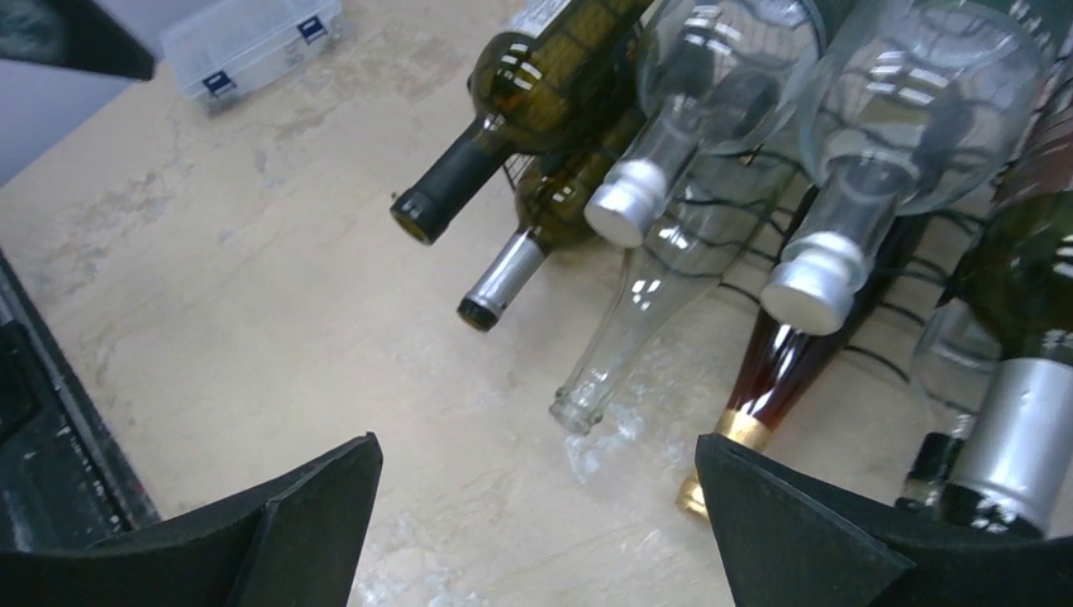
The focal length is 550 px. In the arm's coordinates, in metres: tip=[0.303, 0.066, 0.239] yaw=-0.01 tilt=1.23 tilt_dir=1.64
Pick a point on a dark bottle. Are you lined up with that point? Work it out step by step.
Dark bottle: at (1011, 283)
Spot straight below the gripper: (616, 535)
Offset right in the picture ≈ 0.175 m
Offset up in the picture ≈ 0.071 m
Picture right, in the arm's axes = (cos(yaw), sin(yaw)) = (cos(-0.01), sin(-0.01)) = (1.000, -0.010)
Picture up, in the arm's axes = (-sin(yaw), cos(yaw)) = (0.010, 1.000)
Move = offset right × picture right + offset up × picture up = 0.175 × (1.000, -0.010) + 0.071 × (0.010, 1.000) = (0.176, 0.069) m
Target = tip + move = (0.303, 0.066) + (0.176, 0.069) = (0.479, 0.135) m
Length of the move = √(0.176² + 0.069²) = 0.189 m
Lined up (within 0.02 m)? 0.189 ≥ 0.02, so no
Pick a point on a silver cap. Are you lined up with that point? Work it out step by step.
Silver cap: at (628, 205)
Spot straight below the gripper: (616, 535)
Offset right in the picture ≈ 0.029 m
Offset up in the picture ≈ 0.124 m
Picture right, in the arm's axes = (cos(yaw), sin(yaw)) = (cos(-0.01), sin(-0.01)) = (1.000, -0.010)
Picture up, in the arm's axes = (-sin(yaw), cos(yaw)) = (0.010, 1.000)
Move = offset right × picture right + offset up × picture up = 0.029 × (1.000, -0.010) + 0.124 × (0.010, 1.000) = (0.030, 0.124) m
Target = tip + move = (0.303, 0.066) + (0.030, 0.124) = (0.333, 0.190) m
Length of the move = √(0.030² + 0.124²) = 0.128 m
Lined up (within 0.02 m)? 0.128 ≥ 0.02, so no
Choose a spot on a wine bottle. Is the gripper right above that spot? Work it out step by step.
Wine bottle: at (561, 180)
Spot straight below the gripper: (616, 535)
Offset right in the picture ≈ -0.016 m
Offset up in the picture ≈ 0.226 m
Picture right, in the arm's axes = (cos(yaw), sin(yaw)) = (cos(-0.01), sin(-0.01)) = (1.000, -0.010)
Picture up, in the arm's axes = (-sin(yaw), cos(yaw)) = (0.010, 1.000)
Move = offset right × picture right + offset up × picture up = -0.016 × (1.000, -0.010) + 0.226 × (0.010, 1.000) = (-0.014, 0.226) m
Target = tip + move = (0.303, 0.066) + (-0.014, 0.226) = (0.289, 0.292) m
Length of the move = √((-0.014)² + 0.226²) = 0.226 m
Lined up (within 0.02 m)? 0.226 ≥ 0.02, so no
